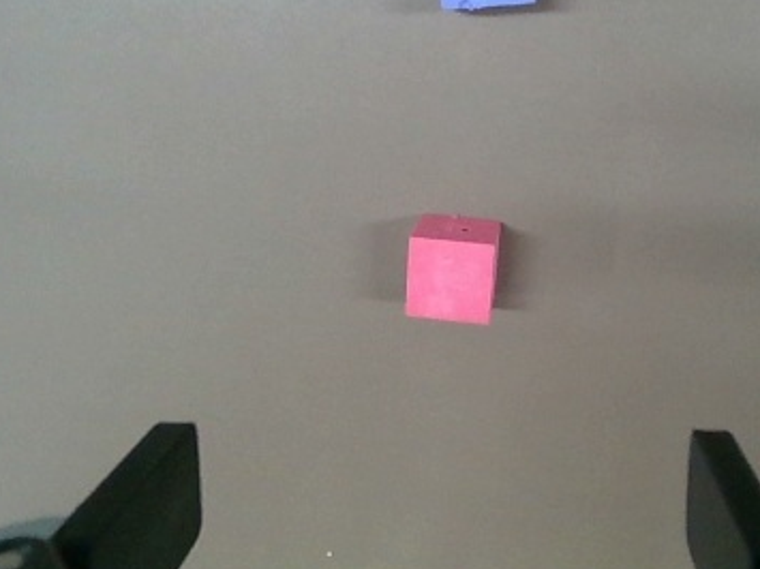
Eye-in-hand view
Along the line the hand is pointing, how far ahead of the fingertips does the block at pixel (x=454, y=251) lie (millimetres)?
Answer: 408 millimetres
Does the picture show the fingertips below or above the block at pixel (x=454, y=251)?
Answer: below
